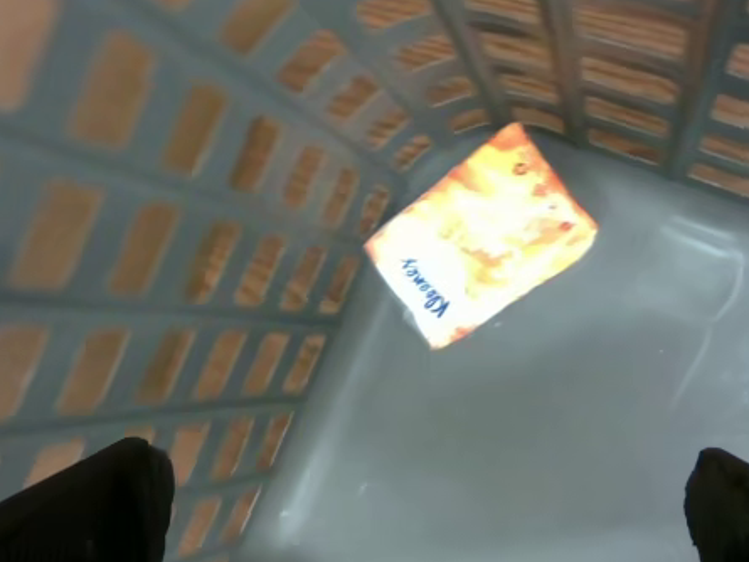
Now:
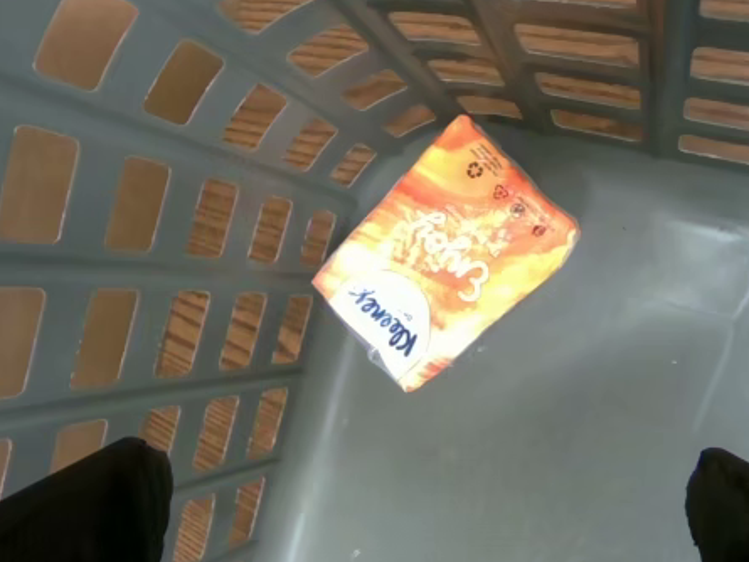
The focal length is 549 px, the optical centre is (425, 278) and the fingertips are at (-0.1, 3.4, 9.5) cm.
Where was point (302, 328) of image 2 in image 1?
[343, 288]
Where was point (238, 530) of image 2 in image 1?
[265, 455]
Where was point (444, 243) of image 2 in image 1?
[485, 227]
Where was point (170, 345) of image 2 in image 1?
[248, 278]
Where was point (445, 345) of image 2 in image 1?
[473, 313]
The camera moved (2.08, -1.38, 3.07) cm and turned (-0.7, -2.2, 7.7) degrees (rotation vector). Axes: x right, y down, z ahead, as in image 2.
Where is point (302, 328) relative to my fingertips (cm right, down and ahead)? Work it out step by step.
Match in image 1: (343, 288)
Lens distortion: small
Corrected for the turn = (343, 288) rotated by (0.7, 2.2, -7.7) degrees = (366, 291)
Shift in x = 366 - 302 = 64 px
Pixels from centre = 366 - 425 = -59 px
Depth = (focal length × move right - pixels from centre × move ahead) / shift = (549 × 2.08 - (-59) × 3.07) / 64 = (1141.92 - (-181.13)) / 64 = 1323.05 / 64 = 20.7 cm
Right of the camera = (x - centre x) × depth / focal length = (302 - 425) × 20.7 / 549 = -4.6 cm
Down from the camera = (y - centre y) × depth / focal length = (328 - 278) × 20.7 / 549 = 1.9 cm
From the fingertips = (right, down, depth) - fingertips = (-4.6, 1.9, 20.7) - (-0.1, 3.4, 9.5) = (-4.5, -1.5, 11.2) cm
If I closed now, would that point be between the fingertips? no
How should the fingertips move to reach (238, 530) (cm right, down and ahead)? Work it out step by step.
Match in image 1: (265, 455)
Lens distortion: small
Corrected for the turn = (265, 455) rotated by (0.7, 2.2, -7.7) degrees = (312, 464)
Shift in x = 312 - 238 = 74 px
Pixels from centre = 312 - 425 = -113 px
Depth = (focal length × move right - pixels from centre × move ahead) / shift = (549 × 2.08 - (-113) × 3.07) / 74 = (1141.92 - (-346.91)) / 74 = 1488.83 / 74 = 20.1 cm
Right of the camera = (x - centre x) × depth / focal length = (238 - 425) × 20.1 / 549 = -6.8 cm
Down from the camera = (y - centre y) × depth / focal length = (530 - 278) × 20.1 / 549 = 9.2 cm
From the fingertips = (right, down, depth) - fingertips = (-6.8, 9.2, 20.1) - (-0.1, 3.4, 9.5) = (-6.7, 5.8, 10.6) cm
If I closed now, would that point be between the fingertips? no
